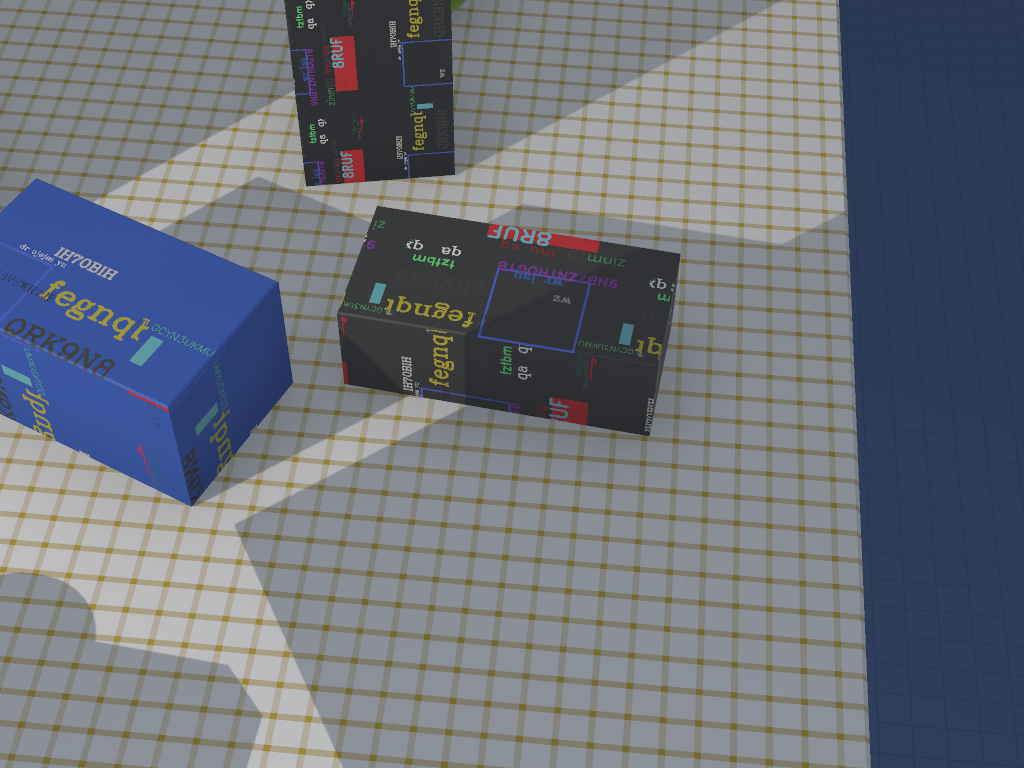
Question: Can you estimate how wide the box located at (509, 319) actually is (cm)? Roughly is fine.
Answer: 8 centimeters

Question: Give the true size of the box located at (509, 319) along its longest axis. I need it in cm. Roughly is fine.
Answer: 14 centimeters

